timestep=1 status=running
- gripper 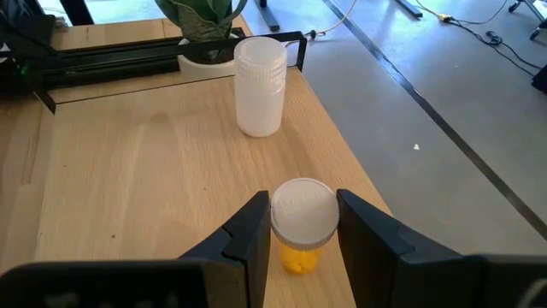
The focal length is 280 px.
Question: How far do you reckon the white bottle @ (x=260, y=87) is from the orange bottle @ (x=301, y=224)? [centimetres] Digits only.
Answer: 9.8

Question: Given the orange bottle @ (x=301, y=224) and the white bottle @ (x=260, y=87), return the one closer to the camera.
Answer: orange bottle

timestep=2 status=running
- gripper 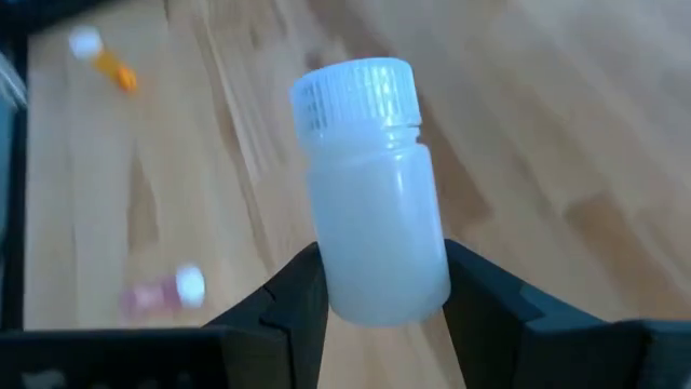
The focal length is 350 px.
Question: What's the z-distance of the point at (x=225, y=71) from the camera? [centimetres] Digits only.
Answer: 37.2

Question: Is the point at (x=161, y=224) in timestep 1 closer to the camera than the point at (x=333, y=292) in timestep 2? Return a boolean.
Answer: false

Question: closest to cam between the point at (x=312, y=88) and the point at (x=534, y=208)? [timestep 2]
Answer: point at (x=312, y=88)

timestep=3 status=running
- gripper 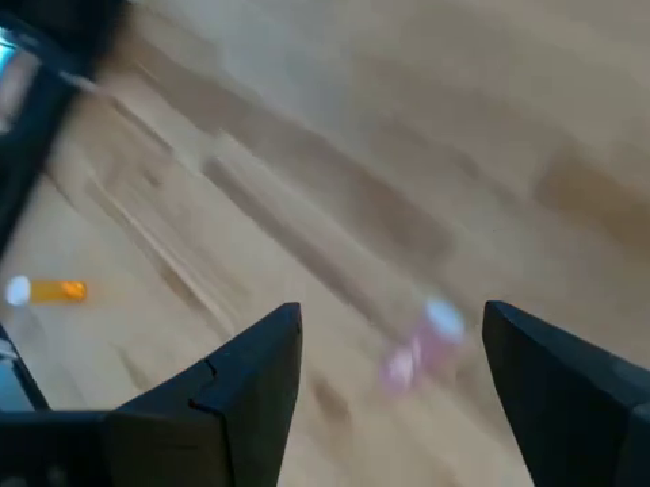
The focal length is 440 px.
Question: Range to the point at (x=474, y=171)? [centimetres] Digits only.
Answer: 27.7

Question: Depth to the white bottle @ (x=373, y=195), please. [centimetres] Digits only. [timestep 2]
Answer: 8.2

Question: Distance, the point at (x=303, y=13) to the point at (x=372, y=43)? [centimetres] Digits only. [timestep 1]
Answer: 64.6

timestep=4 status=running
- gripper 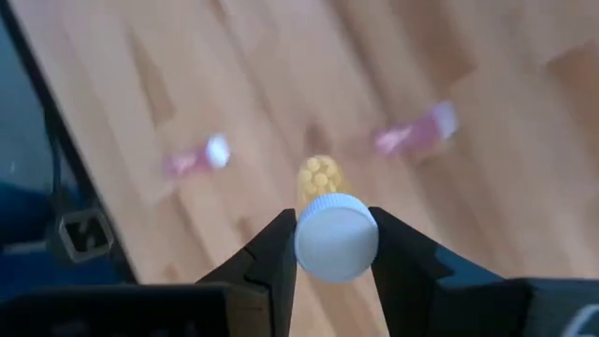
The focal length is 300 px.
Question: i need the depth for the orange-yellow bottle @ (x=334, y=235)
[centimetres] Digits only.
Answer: 9.2

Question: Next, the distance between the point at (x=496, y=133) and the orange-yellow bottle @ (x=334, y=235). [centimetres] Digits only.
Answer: 22.8

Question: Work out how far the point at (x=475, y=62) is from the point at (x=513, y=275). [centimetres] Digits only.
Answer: 18.6

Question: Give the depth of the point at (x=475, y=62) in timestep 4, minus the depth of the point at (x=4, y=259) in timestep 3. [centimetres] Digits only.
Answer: -31.3

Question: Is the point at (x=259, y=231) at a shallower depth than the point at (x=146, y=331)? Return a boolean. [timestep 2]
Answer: false

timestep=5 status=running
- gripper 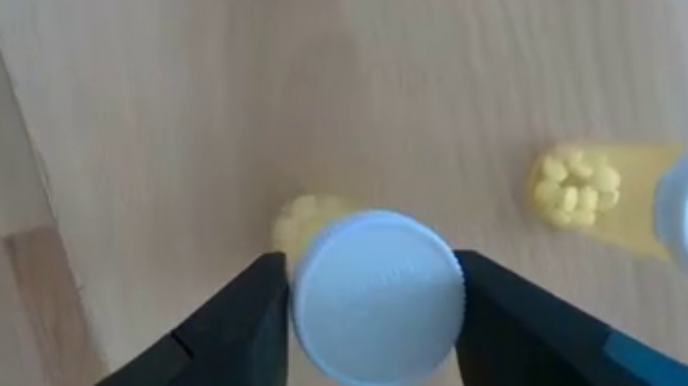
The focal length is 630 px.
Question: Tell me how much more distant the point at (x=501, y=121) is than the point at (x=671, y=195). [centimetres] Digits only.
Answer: 5.5

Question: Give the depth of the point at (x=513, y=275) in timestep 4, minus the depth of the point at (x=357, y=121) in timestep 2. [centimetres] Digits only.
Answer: 17.8

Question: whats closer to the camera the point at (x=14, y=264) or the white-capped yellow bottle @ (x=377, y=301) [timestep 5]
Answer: white-capped yellow bottle @ (x=377, y=301)

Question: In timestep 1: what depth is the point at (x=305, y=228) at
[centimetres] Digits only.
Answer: 9.6

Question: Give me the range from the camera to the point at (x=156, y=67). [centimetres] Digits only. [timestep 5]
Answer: 14.6

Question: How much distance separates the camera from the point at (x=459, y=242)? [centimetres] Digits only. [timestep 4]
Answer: 26.6

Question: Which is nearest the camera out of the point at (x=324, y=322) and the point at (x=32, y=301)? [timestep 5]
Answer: point at (x=324, y=322)

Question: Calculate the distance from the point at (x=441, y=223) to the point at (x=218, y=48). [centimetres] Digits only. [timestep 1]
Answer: 131.3

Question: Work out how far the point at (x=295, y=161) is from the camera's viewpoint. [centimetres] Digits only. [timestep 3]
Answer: 35.0

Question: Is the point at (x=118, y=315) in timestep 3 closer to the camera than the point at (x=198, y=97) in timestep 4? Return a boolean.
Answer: false

